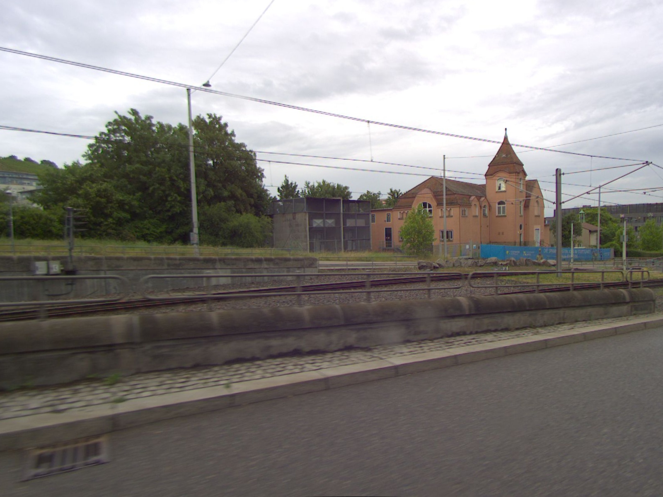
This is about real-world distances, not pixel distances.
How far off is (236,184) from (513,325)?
1668 inches

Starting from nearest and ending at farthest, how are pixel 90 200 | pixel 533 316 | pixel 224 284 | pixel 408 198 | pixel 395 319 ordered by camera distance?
pixel 395 319
pixel 533 316
pixel 224 284
pixel 90 200
pixel 408 198

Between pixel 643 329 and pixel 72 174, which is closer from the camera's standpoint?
pixel 643 329

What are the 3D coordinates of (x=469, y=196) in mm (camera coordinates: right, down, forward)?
(20809, -7574, 60437)

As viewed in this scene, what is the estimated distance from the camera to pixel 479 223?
62.7 m

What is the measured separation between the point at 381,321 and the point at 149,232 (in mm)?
39605

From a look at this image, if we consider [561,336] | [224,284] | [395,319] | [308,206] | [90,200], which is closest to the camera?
[395,319]

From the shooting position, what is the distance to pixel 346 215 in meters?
55.4

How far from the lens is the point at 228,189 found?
4454 cm

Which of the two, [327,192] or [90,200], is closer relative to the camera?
[90,200]

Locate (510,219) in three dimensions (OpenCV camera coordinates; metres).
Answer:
(28.41, -4.37, 63.05)

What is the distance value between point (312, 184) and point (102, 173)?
1134 inches

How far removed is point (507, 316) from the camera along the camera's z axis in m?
7.02

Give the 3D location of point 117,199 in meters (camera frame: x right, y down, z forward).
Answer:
(-20.27, -4.49, 40.27)

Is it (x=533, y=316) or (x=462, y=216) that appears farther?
(x=462, y=216)

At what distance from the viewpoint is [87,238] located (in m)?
34.0

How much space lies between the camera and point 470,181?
72.3 m

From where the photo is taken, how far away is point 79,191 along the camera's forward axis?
3845 cm

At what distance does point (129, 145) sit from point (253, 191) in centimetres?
1648

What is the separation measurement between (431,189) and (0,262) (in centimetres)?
5231

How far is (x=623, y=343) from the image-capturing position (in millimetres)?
6443

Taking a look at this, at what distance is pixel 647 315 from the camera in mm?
8424

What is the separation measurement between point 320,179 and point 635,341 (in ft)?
213
